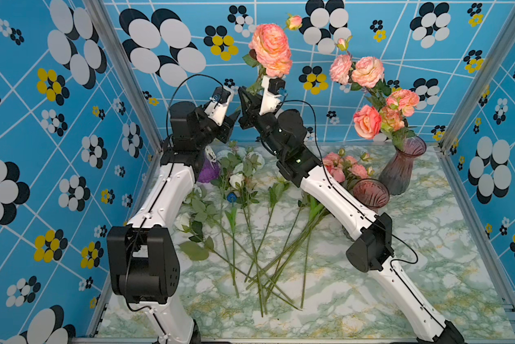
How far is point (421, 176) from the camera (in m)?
1.13
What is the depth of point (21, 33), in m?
0.62
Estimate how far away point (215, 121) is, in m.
0.75
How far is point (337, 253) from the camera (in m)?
0.94
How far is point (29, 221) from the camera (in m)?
0.66
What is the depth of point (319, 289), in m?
0.86
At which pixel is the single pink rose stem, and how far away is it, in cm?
(368, 121), 68.3 cm
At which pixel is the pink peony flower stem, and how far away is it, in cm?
(364, 73), 74.9 cm
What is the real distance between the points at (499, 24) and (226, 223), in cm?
103.7
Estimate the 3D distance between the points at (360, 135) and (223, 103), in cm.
33.2
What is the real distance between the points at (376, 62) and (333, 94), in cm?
35.4
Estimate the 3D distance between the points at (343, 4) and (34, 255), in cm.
100.1
